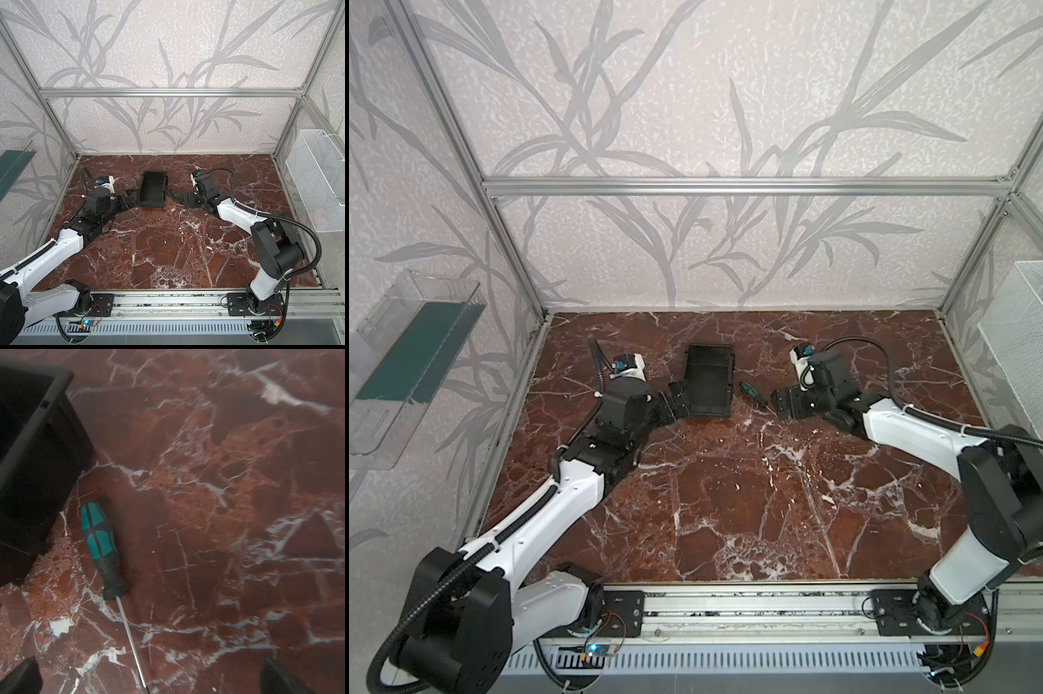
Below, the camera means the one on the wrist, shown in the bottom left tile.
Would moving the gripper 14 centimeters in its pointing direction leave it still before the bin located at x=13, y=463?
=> No
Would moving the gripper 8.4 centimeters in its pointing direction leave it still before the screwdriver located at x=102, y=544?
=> Yes
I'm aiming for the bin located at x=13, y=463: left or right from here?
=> Should be left.
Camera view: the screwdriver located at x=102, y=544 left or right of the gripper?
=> That's left.
